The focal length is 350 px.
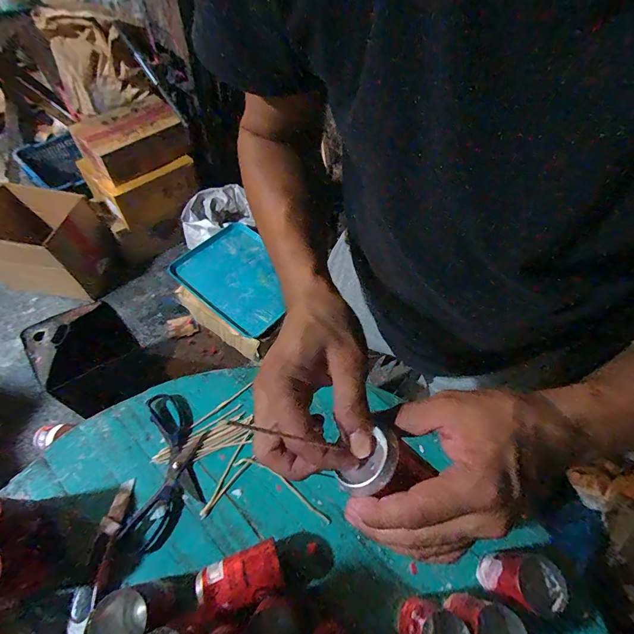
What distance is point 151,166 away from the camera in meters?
1.398

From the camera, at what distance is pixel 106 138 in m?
1.268

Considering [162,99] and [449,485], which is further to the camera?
[162,99]

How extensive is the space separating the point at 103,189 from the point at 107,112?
11.46 inches

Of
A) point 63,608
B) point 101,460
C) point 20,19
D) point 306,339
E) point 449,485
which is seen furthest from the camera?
point 20,19

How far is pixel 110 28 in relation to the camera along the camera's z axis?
1.259 meters

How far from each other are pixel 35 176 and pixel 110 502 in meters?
1.864

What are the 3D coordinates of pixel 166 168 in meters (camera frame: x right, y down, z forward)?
(-0.625, -0.615, 1.459)

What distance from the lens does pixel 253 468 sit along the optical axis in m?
0.501

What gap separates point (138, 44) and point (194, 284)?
900 millimetres

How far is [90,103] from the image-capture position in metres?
1.365

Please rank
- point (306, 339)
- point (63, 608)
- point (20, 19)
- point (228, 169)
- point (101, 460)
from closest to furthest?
1. point (306, 339)
2. point (63, 608)
3. point (101, 460)
4. point (20, 19)
5. point (228, 169)

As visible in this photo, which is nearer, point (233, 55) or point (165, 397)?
point (165, 397)

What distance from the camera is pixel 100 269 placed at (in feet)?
4.895

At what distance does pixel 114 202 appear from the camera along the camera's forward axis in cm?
133.5

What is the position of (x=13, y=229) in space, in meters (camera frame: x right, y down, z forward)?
(-1.172, -0.337, 1.360)

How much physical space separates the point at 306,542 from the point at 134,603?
21.0 centimetres

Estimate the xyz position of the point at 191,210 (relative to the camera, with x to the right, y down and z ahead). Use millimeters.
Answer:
(-528, -448, 1476)

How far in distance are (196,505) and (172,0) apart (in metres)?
1.456

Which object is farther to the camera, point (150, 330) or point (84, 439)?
point (150, 330)

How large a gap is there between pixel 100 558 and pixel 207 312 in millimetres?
873

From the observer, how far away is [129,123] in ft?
4.354

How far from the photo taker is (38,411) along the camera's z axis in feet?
4.081
